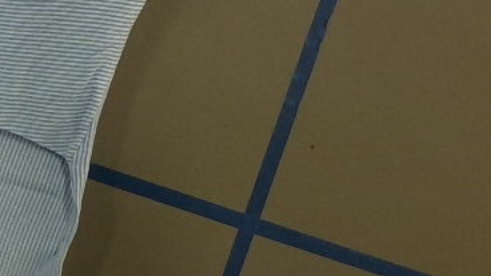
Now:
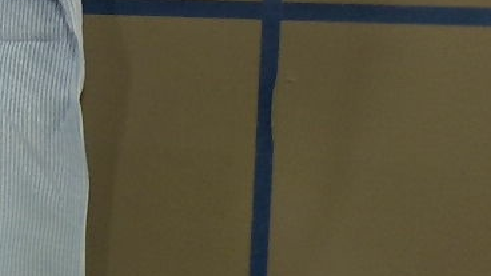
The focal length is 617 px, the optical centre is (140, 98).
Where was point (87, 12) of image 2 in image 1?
[89, 179]
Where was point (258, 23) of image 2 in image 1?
[234, 230]
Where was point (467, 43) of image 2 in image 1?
out of view
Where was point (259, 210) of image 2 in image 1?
out of view
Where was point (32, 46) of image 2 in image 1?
[29, 194]
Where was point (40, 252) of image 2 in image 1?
out of view
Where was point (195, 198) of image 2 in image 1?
out of view
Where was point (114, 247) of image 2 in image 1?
out of view
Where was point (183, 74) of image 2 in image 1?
[158, 257]
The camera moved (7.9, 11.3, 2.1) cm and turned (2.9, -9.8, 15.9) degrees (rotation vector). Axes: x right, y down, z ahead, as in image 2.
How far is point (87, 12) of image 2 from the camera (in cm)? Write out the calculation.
In image 1: (89, 179)
Lens distortion: small
Corrected for the turn = (89, 179) rotated by (-2.9, 9.8, -15.9) degrees = (222, 207)
Shift in y = 207 − 12 = 195 px
Pixels from centre = 207 − 98 = 109 px
Depth = (focal length × move down − pixels from centre × move ahead) / shift = (617 × 11.3 − 109 × 2.1) / 195 = (6972.1 − 228.9) / 195 = 6743.2 / 195 = 34.6 cm
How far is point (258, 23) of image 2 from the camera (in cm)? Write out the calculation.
In image 1: (234, 230)
Lens distortion: small
Corrected for the turn = (234, 230) rotated by (-2.9, 9.8, -15.9) degrees = (386, 222)
Shift in y = 222 − 23 = 199 px
Pixels from centre = 222 − 98 = 124 px
Depth = (focal length × move down − pixels from centre × move ahead) / shift = (617 × 11.3 − 124 × 2.1) / 199 = (6972.1 − 260.4) / 199 = 6711.7 / 199 = 33.7 cm
